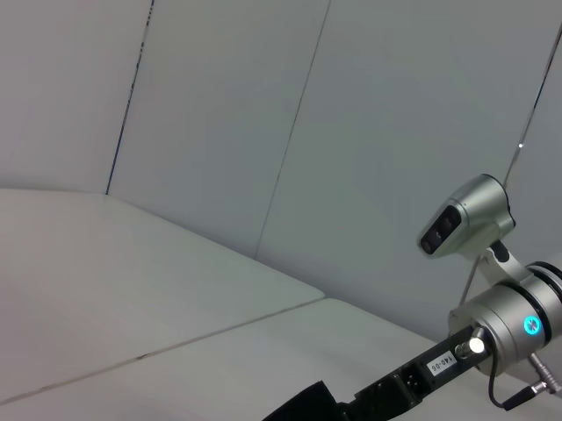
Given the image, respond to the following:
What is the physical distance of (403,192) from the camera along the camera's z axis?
898 millimetres

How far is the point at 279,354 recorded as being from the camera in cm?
63.2

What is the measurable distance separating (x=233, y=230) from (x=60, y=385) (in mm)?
616

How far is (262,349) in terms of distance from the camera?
632mm

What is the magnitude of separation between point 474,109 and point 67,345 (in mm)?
675

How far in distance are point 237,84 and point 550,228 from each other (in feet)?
1.973

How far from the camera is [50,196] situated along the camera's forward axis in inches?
40.37

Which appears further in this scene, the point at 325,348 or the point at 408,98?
the point at 408,98

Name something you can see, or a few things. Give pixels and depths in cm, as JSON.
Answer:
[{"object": "pale wall", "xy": [351, 132], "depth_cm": 93.8}]

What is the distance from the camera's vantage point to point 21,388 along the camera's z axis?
42.8cm

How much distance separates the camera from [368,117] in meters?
0.925

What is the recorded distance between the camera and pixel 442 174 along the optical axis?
0.869m

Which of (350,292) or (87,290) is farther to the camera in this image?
(350,292)

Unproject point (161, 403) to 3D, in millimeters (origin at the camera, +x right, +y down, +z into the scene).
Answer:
(-98, 164, 463)

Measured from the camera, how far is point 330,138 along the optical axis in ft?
3.136

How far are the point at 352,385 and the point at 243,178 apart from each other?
0.523m

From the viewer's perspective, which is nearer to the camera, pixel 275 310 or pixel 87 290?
pixel 87 290

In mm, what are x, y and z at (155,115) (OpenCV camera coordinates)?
(-248, -205, 1118)
